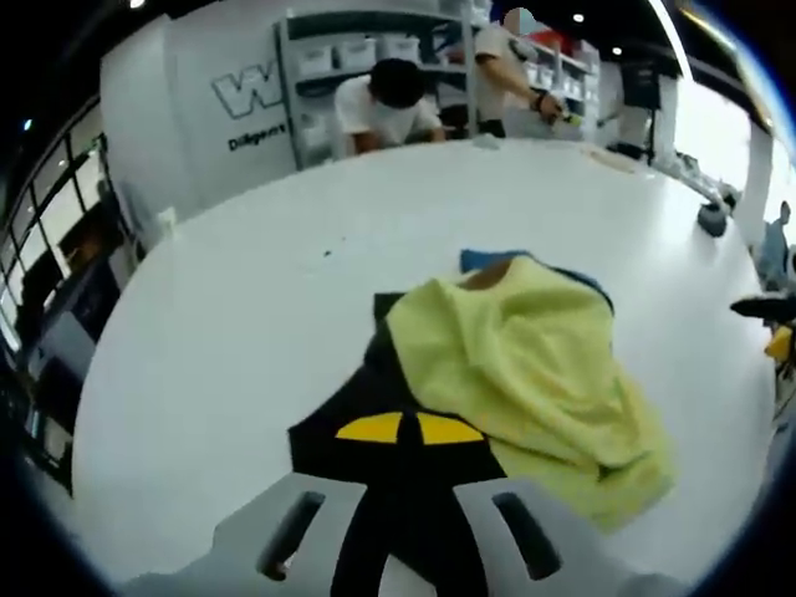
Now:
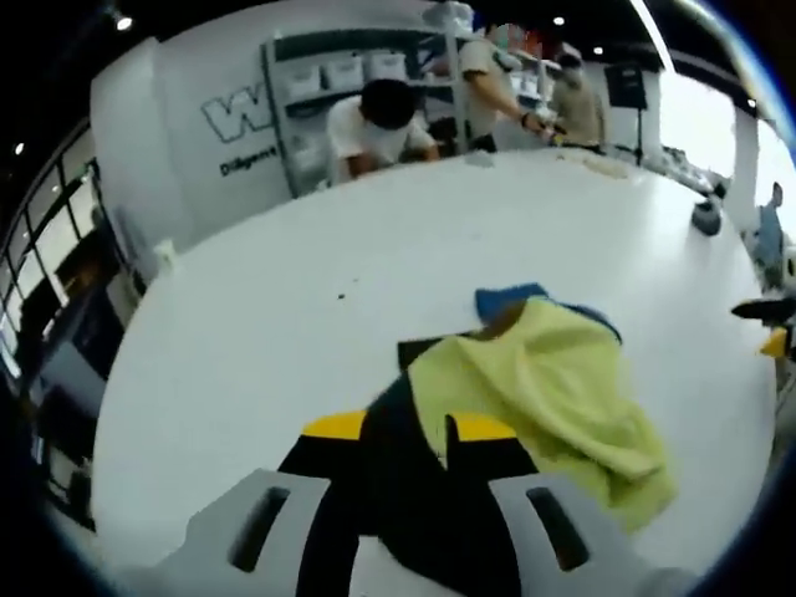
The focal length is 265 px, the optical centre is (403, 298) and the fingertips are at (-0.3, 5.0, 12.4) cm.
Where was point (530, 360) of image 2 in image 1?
[506, 320]
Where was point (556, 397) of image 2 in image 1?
[530, 364]
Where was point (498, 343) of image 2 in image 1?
[472, 295]
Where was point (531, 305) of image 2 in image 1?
[515, 265]
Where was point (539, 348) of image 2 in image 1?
[518, 310]
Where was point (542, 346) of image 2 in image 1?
[522, 307]
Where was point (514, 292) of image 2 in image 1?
[500, 255]
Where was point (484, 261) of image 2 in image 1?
[476, 230]
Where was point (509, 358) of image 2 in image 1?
[481, 313]
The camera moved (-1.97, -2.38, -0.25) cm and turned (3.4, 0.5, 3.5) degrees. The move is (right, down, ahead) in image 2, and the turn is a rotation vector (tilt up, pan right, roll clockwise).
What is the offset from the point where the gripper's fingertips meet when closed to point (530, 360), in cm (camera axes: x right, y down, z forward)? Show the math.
Match in image 1: (506, 320)
Lens distortion: too large to triangulate
Depth ≈ 15.3 cm
Right of the camera ≈ 8.1 cm
Down from the camera ≈ 3.9 cm
Offset = (right, down, depth) - fingertips = (8.1, 3.9, 15.3) - (-0.3, 5.0, 12.4) = (8.4, -1.1, 2.9) cm
Would the fingertips close on that exact spot? no
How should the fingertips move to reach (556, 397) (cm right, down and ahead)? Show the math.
Match in image 1: (530, 364)
Lens distortion: too large to triangulate
Depth ≈ 13.4 cm
Right of the camera ≈ 9.3 cm
Down from the camera ≈ 6.0 cm
Offset = (right, down, depth) - fingertips = (9.3, 6.0, 13.4) - (-0.3, 5.0, 12.4) = (9.6, 1.0, 1.0) cm
Would the fingertips close on that exact spot? no
